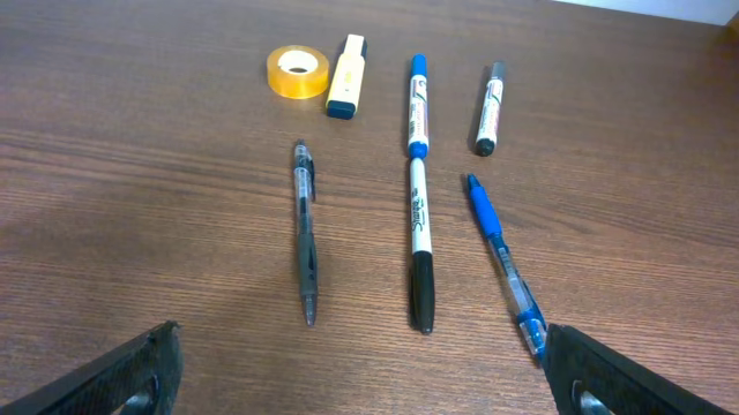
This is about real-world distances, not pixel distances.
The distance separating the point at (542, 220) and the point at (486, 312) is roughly 9.4 cm.
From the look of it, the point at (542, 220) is 27.7 cm from the camera.
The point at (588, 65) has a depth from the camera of 43.5 cm.
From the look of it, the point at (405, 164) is 29.6 cm from the camera.
